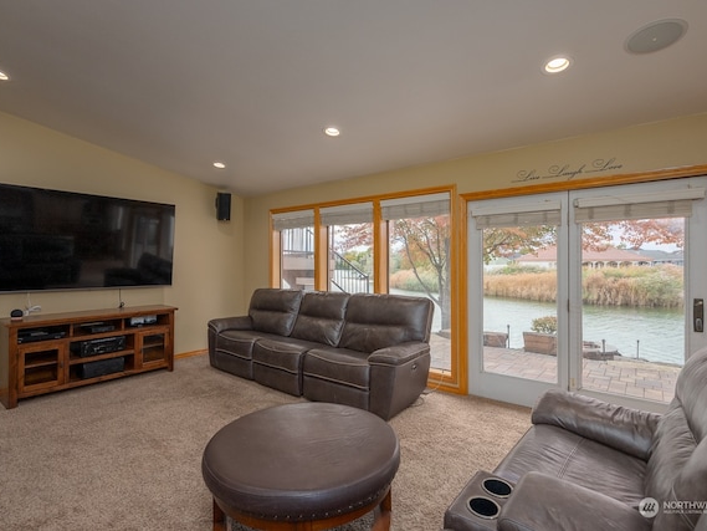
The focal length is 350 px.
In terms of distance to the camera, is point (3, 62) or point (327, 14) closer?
point (327, 14)

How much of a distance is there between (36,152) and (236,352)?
118 inches

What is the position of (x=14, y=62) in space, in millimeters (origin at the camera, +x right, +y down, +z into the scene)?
(-2577, -1536, 2568)

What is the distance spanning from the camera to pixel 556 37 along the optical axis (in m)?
1.96

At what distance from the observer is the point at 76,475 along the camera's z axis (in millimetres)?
2078

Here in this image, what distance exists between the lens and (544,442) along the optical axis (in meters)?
1.72

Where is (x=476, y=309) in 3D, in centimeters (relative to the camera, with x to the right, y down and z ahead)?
(122, 43, 358)

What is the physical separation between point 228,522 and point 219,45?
2.71m

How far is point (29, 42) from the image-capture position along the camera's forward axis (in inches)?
91.8

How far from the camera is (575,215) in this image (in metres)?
3.08

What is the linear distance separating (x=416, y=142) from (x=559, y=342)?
7.27 ft

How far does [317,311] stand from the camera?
4.09m

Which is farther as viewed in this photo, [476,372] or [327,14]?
[476,372]

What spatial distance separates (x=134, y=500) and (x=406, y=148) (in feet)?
11.2

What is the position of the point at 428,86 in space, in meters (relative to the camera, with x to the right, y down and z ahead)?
(0.51, -1.24, 2.48)

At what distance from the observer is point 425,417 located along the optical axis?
3.04 meters

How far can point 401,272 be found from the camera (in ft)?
13.7

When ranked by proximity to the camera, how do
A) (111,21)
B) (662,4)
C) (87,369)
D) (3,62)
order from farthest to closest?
(87,369), (3,62), (111,21), (662,4)

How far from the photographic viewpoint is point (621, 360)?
297cm

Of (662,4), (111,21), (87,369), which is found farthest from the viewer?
(87,369)

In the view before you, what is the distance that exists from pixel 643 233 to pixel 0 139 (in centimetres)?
590

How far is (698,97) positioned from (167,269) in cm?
528

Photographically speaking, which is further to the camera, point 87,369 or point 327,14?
point 87,369
